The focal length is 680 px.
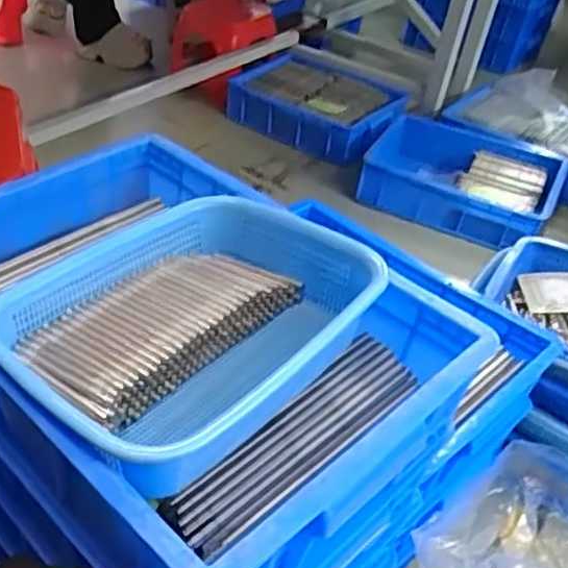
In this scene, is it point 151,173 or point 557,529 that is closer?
point 151,173

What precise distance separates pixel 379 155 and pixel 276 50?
531 mm

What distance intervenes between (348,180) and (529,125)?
1.445 ft

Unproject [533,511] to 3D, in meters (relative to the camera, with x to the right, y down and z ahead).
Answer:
(0.335, 0.317, 0.980)

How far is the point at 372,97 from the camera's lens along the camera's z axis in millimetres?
1892

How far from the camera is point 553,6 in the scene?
2309mm

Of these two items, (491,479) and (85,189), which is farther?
(491,479)

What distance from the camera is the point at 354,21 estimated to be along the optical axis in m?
2.265

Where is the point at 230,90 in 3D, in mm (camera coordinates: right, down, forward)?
(-153, -507, 1833)

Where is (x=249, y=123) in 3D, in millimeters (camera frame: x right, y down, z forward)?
(-108, -435, 1905)

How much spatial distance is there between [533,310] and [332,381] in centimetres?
54.5

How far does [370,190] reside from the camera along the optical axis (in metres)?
1.590

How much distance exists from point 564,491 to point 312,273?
60.4 centimetres

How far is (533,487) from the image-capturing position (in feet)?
3.230

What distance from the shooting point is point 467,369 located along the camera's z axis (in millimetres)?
499

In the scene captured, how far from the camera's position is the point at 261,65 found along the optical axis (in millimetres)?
1891

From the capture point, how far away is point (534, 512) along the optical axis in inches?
38.58

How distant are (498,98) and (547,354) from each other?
1.249 metres

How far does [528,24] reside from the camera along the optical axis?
221.0 cm

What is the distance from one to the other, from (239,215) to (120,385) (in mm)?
208
